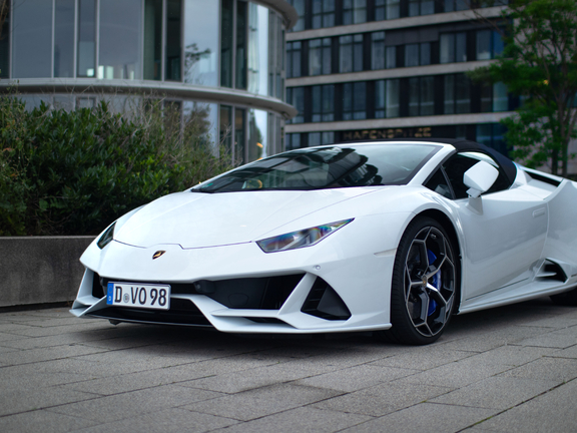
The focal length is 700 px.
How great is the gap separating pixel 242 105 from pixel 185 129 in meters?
10.7

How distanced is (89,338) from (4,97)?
3580 mm

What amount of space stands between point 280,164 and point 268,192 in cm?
76

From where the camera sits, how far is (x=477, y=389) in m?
3.03

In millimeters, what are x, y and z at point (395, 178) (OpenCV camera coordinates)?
(670, -236, 4371)

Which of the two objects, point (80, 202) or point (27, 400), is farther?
point (80, 202)

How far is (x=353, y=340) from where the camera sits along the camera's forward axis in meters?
4.23

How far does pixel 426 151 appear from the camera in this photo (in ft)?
15.6

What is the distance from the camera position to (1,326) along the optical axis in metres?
4.79

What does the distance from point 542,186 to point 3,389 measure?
4.35 metres

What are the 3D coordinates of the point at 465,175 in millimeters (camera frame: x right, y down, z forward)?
(1162, -267, 4571)

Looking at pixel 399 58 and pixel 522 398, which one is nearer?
pixel 522 398

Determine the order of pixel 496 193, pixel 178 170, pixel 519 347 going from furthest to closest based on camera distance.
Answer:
pixel 178 170 > pixel 496 193 > pixel 519 347

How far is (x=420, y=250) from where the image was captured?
4065 millimetres

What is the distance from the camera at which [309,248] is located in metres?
3.58

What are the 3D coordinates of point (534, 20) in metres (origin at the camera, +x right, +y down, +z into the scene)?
(7.77, -6.19, 21.95)

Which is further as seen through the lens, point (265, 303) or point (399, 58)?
point (399, 58)

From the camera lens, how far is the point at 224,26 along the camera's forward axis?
2062 centimetres

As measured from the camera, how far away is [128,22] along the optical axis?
19293mm

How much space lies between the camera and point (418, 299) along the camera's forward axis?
13.2 feet

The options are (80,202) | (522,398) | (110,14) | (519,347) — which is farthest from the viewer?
(110,14)

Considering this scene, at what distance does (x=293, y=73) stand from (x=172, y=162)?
3988 centimetres

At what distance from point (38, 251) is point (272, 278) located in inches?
112
